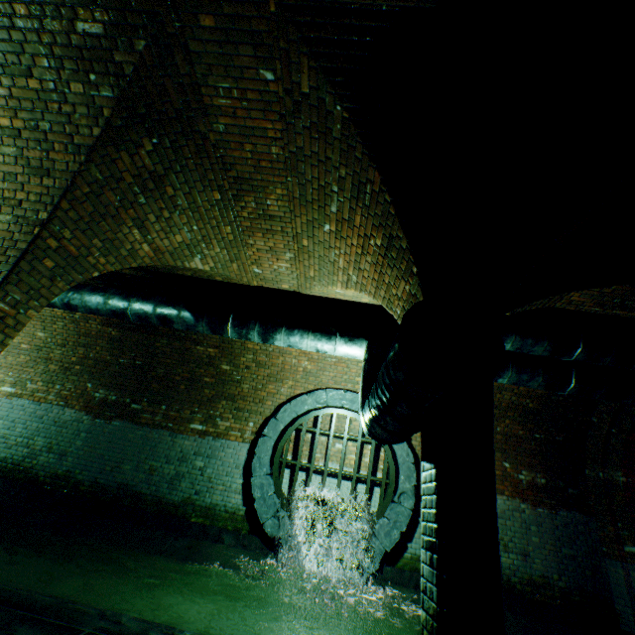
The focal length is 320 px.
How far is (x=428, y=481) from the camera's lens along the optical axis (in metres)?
2.64

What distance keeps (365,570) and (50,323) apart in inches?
368

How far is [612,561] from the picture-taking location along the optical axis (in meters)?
5.97

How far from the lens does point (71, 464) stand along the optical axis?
7102 mm

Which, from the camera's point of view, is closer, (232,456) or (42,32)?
(42,32)

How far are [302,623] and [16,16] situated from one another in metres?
7.74

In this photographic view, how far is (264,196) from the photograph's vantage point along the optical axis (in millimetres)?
4242

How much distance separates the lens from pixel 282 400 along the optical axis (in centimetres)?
761

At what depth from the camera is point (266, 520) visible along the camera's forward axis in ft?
20.7

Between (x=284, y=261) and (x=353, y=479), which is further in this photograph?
(x=353, y=479)

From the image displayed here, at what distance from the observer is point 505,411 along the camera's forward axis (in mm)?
7133

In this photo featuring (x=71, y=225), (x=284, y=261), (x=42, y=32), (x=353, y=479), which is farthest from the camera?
(x=353, y=479)

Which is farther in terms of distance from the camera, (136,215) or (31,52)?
(136,215)

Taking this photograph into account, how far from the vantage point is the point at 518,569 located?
6.13 m

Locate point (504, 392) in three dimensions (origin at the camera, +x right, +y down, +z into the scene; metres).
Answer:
(4.15, 1.66, 7.04)

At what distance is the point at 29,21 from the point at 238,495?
7.64m

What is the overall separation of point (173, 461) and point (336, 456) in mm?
3670

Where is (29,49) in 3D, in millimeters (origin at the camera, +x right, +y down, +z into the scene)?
(-2778, -2587, 3061)

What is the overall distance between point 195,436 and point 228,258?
4438 millimetres

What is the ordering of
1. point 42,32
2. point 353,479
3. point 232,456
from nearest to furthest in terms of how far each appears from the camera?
1. point 42,32
2. point 353,479
3. point 232,456

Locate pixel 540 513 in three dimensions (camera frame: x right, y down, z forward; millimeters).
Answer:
(4609, 4055, 6570)

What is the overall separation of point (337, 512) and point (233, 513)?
7.12ft

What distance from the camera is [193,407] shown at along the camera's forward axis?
7656 mm
